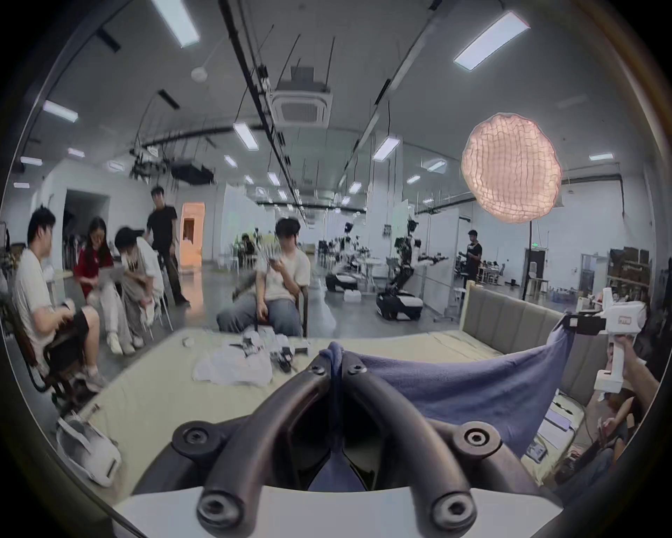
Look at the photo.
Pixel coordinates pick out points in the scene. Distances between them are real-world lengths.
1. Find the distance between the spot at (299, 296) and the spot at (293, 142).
7.0 meters
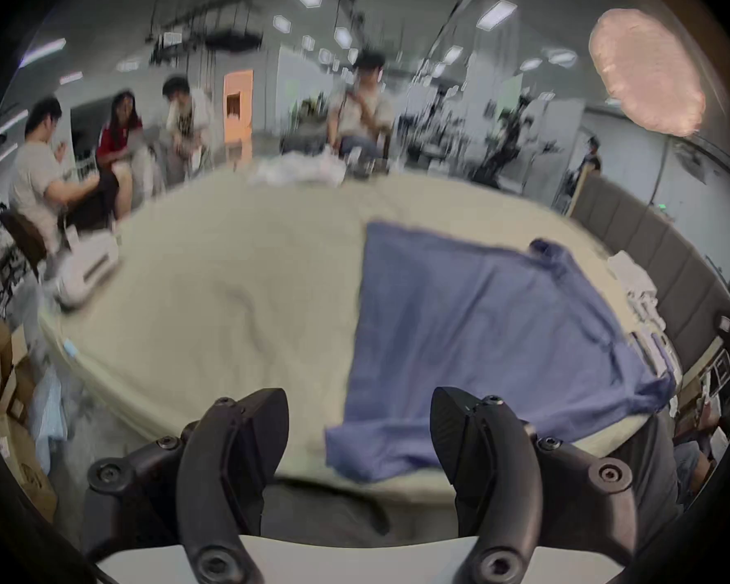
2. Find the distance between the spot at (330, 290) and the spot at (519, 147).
3.0 meters
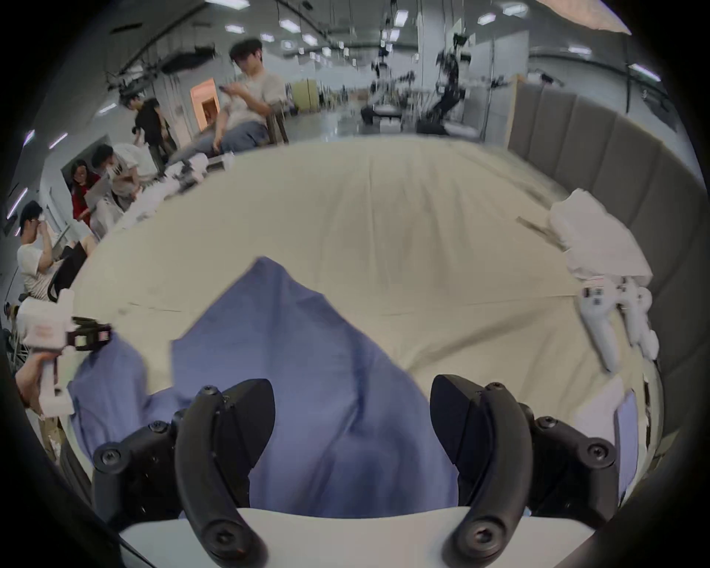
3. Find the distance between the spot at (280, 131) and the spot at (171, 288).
1.4 meters
